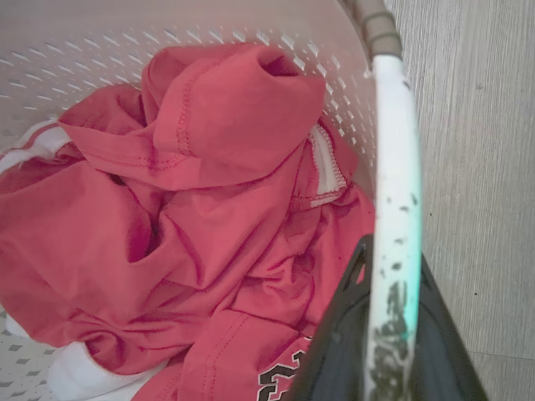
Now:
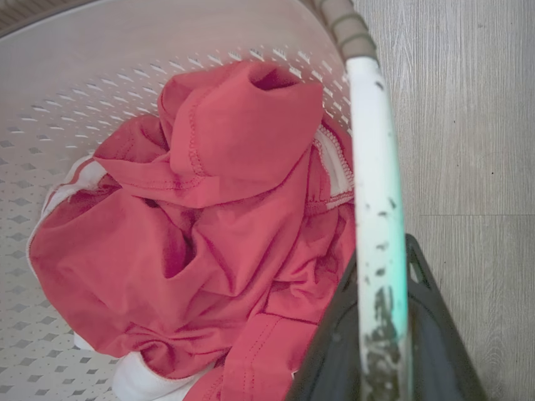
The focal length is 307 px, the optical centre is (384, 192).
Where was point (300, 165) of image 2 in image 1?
moved
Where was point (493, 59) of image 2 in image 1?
[492, 137]
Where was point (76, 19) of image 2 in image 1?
out of view
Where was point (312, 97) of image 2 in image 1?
moved
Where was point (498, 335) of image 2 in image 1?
out of view
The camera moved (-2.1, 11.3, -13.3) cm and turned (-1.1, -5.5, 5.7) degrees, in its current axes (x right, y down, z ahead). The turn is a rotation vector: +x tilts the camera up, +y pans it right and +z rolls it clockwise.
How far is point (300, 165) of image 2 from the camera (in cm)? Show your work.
Match in image 1: it moved, so can't triangulate
Estimated depth ≈ 17.4 cm
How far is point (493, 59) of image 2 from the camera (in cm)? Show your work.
Match in image 1: (492, 137)
Lens distortion: small
Corrected for the turn = (492, 137) rotated by (1.1, 5.5, -5.7) degrees = (520, 116)
Disparity in y = 116 − 59 = 57 px
Pixels from centre = 116 − 192 = -76 px
Depth = (focal length × move down − pixels from centre × move ahead) ÷ disparity = (307 × 11.3 − (-76) × (-13.3)) ÷ 57 = (3469.1 − 1010.8) ÷ 57 = 2458.3 ÷ 57 = 43.1 cm
